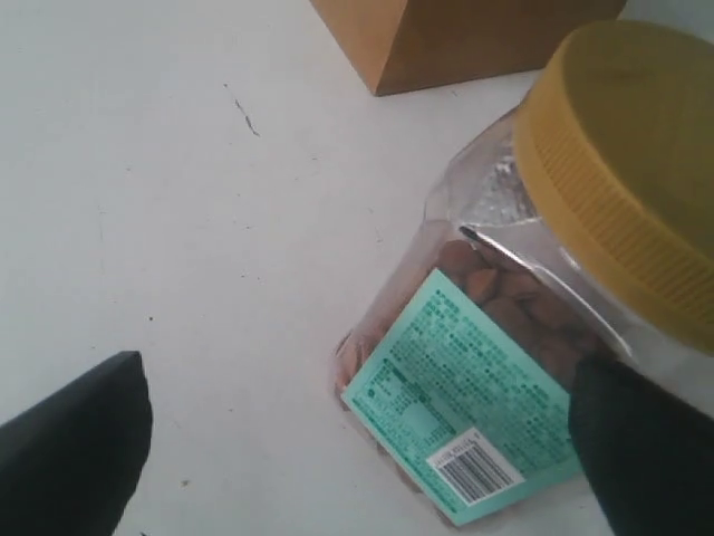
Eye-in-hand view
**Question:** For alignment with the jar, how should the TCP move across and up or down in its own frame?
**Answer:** You'd go 4.5 centimetres right and 4.8 centimetres up.

